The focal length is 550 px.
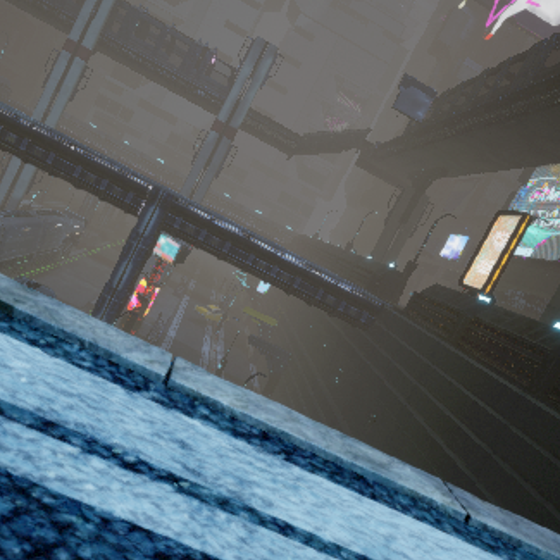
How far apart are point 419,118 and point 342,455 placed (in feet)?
135

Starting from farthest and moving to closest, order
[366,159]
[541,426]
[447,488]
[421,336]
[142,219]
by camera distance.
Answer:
[366,159] → [142,219] → [421,336] → [541,426] → [447,488]

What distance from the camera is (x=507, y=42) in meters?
78.6

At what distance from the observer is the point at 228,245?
2759 cm

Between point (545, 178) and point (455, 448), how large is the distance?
30871 mm

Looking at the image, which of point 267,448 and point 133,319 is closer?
point 267,448

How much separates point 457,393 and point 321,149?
37.9 metres

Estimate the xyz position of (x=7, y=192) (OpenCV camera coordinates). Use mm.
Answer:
(-23990, -7711, 48766)

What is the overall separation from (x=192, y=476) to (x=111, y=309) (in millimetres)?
27478

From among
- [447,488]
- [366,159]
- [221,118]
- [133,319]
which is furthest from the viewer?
[366,159]

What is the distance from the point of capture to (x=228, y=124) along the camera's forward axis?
49487 millimetres

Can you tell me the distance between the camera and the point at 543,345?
1640 cm

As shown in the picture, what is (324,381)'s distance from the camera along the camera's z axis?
3286 cm

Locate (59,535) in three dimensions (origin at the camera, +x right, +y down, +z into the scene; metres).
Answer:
(-0.38, 0.44, 0.94)

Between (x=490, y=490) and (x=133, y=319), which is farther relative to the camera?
(x=133, y=319)

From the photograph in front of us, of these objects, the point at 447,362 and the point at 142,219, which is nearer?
the point at 447,362

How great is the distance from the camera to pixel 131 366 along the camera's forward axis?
1.88 m

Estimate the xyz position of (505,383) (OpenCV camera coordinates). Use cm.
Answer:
(673, 309, 1637)

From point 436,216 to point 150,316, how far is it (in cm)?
3892

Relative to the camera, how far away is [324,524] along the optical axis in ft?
4.80

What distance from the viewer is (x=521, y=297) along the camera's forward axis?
130 ft

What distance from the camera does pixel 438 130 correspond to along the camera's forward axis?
1473 inches

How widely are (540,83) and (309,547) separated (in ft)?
90.7
